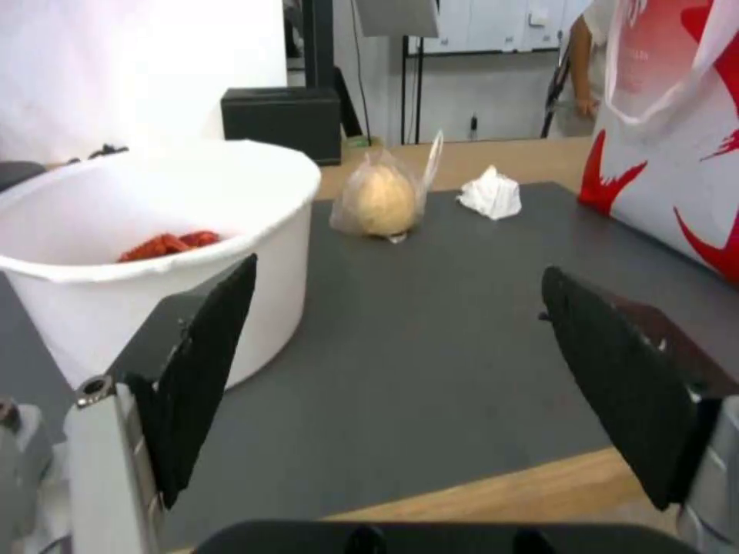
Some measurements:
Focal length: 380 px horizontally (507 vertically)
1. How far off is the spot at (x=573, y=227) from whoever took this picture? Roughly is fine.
48 centimetres
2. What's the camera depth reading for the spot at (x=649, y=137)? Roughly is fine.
40 centimetres
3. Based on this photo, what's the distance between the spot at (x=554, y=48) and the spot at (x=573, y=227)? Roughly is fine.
341 centimetres
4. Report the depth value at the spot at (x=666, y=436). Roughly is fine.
8 centimetres
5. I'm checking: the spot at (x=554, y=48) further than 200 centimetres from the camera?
yes
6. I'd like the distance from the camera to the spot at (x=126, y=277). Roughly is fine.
19 centimetres
